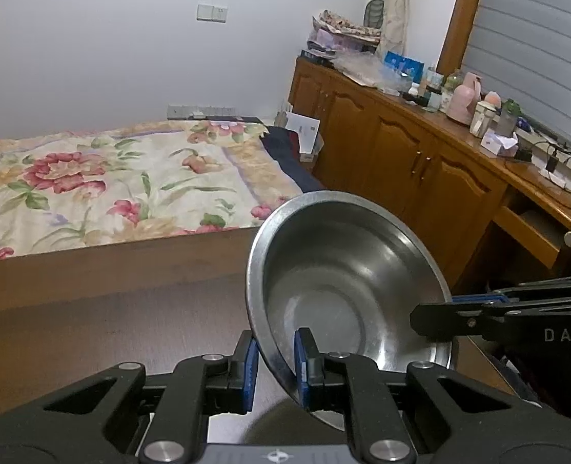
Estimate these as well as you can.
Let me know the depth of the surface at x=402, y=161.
Approx. 1.54 metres
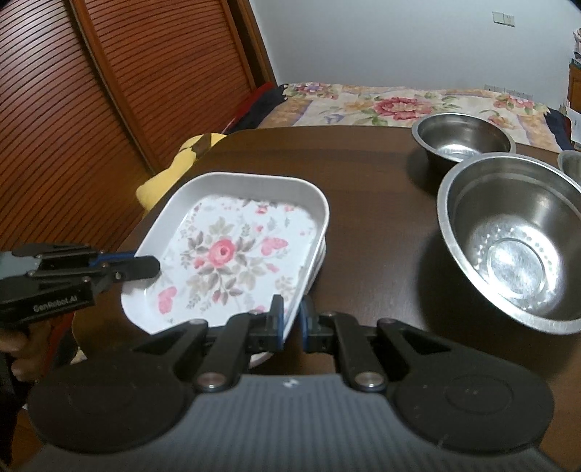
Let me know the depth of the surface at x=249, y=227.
Approx. 0.19 metres
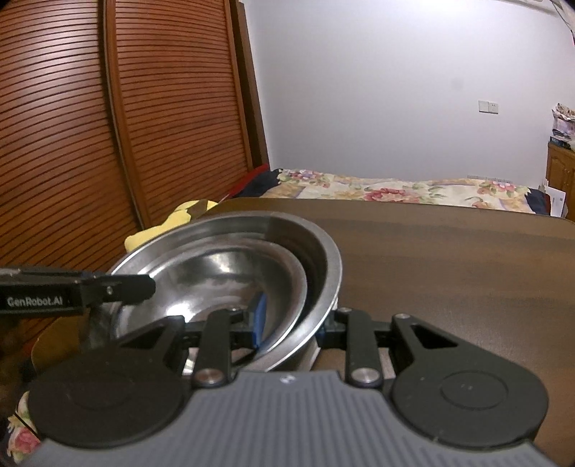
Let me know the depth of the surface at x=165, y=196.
Approx. 0.91 metres
